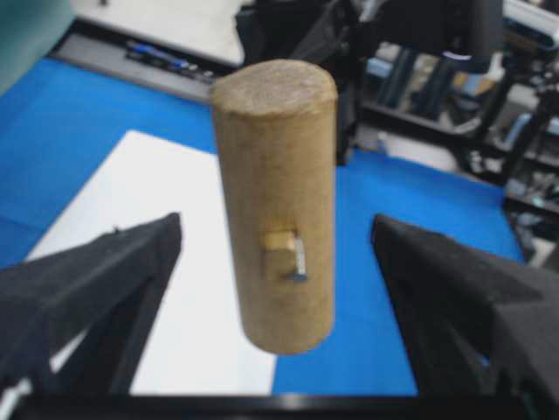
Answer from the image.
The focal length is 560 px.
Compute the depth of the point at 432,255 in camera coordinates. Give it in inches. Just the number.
4.7
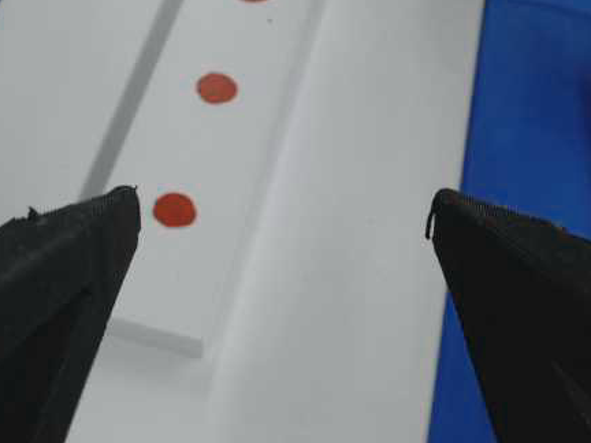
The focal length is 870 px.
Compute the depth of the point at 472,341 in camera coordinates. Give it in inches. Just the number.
5.6
